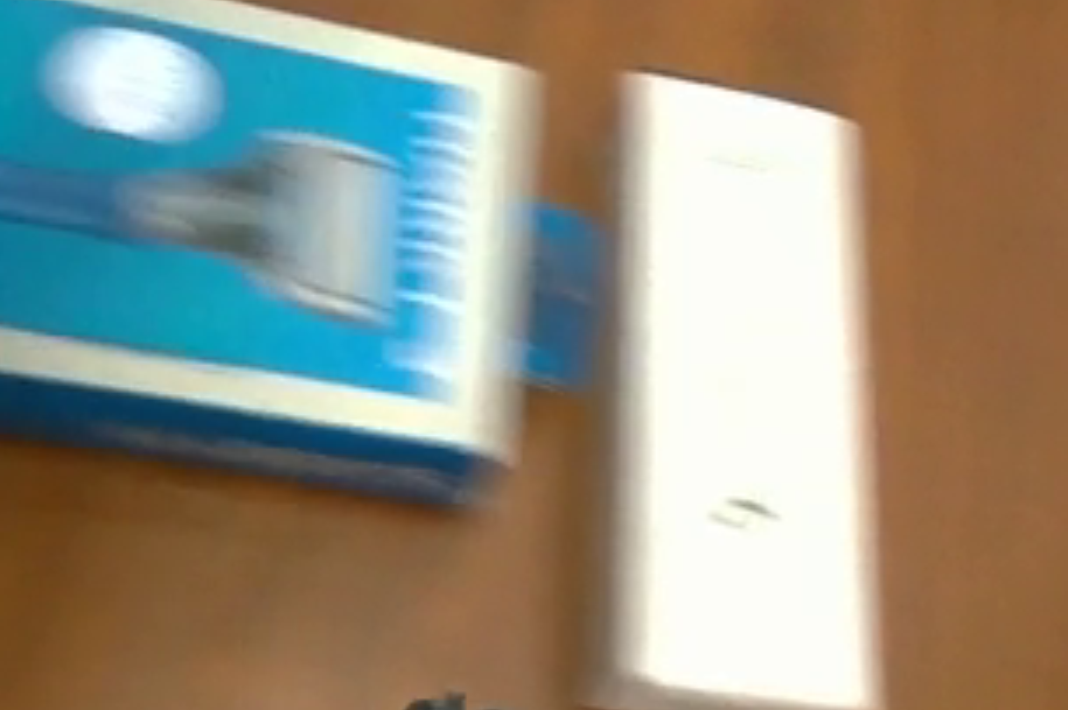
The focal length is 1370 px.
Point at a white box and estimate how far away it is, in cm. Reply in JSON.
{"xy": [744, 606], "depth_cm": 31.3}
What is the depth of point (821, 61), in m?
0.43
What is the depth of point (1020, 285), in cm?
41.7
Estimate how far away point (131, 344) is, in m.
0.29
